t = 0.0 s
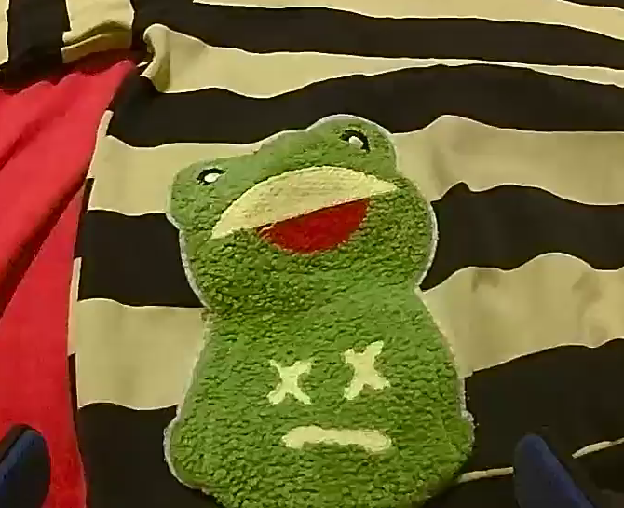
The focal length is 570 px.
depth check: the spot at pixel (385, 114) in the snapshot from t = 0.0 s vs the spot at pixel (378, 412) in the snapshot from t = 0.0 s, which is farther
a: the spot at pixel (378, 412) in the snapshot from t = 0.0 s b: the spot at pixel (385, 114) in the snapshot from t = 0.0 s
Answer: b
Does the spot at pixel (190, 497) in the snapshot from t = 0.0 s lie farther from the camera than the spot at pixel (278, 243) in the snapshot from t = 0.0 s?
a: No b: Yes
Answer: a
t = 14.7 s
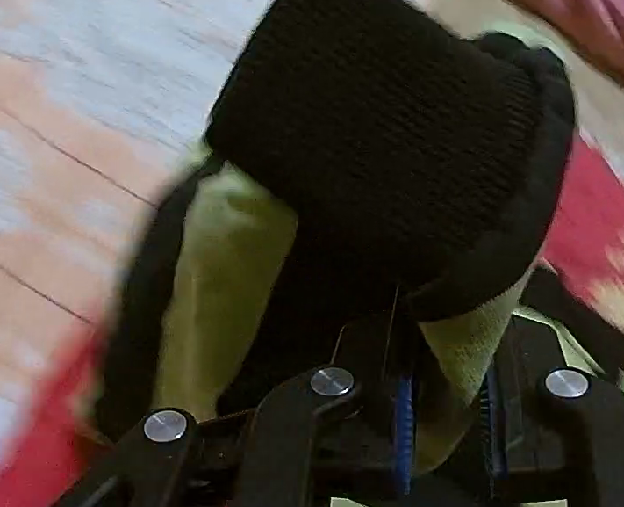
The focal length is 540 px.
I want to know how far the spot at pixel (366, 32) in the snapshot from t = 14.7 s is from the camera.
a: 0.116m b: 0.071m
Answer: b
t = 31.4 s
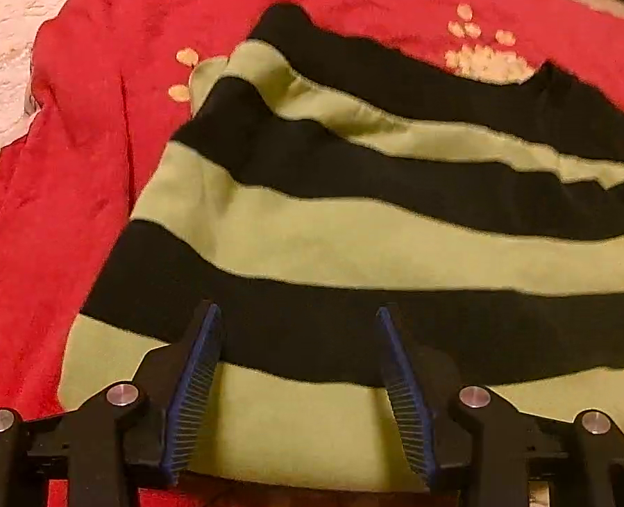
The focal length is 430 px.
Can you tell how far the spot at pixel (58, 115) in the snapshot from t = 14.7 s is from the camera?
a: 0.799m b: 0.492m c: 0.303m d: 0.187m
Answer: c
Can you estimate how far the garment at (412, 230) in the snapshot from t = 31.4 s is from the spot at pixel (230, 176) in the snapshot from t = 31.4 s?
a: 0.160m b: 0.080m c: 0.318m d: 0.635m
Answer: b
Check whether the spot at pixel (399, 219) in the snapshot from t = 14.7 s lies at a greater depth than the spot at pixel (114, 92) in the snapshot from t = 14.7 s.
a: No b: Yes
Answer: a
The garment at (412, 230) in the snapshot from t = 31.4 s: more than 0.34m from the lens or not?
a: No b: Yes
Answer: a
